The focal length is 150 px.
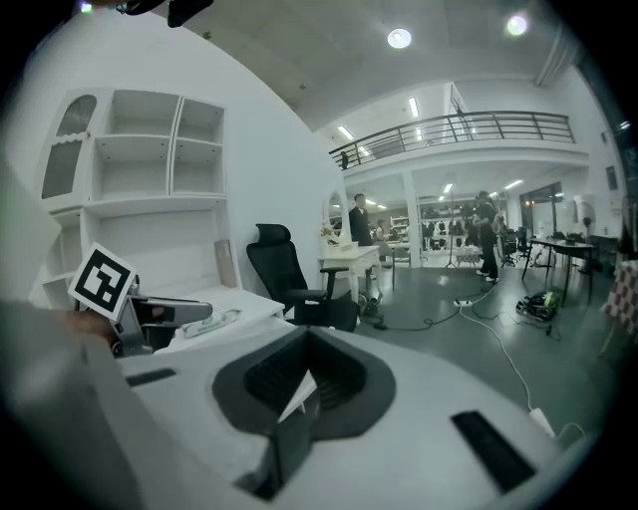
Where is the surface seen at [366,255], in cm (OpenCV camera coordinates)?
(58.9, 1.4, 169.6)

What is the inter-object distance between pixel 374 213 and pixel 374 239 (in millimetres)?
1594

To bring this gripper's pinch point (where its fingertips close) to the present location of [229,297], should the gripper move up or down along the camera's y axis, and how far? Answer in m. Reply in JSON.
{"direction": "down", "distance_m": 0.154}

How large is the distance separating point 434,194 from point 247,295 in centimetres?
476.3

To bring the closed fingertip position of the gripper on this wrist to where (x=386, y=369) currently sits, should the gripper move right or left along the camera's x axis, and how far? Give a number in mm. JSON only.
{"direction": "right", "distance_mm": 39}

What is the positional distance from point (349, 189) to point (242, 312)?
164.57 inches

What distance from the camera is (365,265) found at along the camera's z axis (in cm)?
166.1

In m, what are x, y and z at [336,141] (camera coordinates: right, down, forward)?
(0.697, -3.758, 4.326)

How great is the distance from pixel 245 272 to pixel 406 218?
12.855 feet

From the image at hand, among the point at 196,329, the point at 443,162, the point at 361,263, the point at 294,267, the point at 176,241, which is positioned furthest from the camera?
the point at 443,162

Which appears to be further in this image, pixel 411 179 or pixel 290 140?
pixel 411 179

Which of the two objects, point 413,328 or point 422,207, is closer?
point 413,328

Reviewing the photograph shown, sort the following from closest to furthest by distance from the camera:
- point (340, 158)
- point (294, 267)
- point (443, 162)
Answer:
1. point (294, 267)
2. point (443, 162)
3. point (340, 158)

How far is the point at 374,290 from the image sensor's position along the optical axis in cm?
227.7

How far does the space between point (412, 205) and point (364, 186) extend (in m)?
1.366

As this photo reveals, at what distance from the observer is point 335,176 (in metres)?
2.022

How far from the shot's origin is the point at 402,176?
3.116 meters

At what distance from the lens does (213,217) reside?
0.837 meters

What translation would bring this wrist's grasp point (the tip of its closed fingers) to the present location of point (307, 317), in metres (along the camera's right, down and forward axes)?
(-0.049, 0.383, 0.889)

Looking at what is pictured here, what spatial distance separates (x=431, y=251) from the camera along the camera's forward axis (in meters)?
3.184

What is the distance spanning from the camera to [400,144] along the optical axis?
299.0cm

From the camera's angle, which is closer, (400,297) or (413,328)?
(413,328)

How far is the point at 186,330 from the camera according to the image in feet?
1.039

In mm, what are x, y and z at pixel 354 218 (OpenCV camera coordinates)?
(688, -635, 2589)

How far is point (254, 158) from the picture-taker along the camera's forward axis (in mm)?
1026

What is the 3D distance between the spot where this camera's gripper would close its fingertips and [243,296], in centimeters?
67.0

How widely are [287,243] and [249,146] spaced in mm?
850
